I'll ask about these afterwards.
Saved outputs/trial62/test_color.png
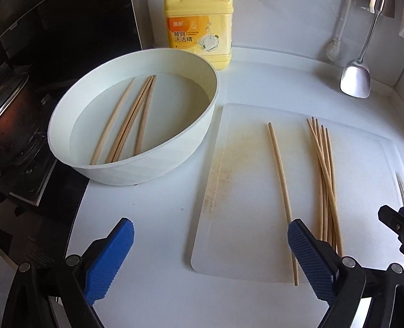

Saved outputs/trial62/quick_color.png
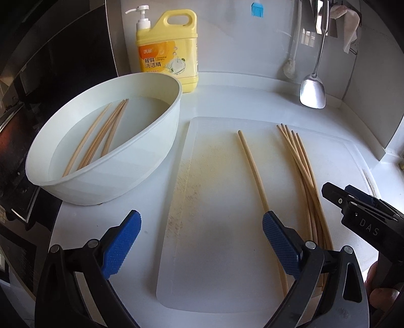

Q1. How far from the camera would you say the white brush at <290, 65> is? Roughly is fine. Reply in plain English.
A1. Roughly 0.31m from the viewpoint.

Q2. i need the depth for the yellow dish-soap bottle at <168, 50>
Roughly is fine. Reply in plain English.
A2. I'd say 0.26m.

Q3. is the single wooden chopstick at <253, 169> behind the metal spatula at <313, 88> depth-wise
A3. no

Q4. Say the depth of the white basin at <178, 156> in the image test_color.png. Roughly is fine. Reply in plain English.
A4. That's 0.24m.

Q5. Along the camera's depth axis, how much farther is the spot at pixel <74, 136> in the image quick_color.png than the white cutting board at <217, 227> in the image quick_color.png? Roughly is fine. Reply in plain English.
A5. 0.08m.

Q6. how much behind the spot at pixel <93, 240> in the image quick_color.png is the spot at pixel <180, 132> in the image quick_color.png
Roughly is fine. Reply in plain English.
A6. The spot at pixel <180, 132> in the image quick_color.png sits 0.18m further back.

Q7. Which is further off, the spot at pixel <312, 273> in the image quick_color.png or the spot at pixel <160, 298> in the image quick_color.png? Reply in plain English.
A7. Probably the spot at pixel <160, 298> in the image quick_color.png.

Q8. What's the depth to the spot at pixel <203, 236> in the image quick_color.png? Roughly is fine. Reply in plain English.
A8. Depth: 0.14m.

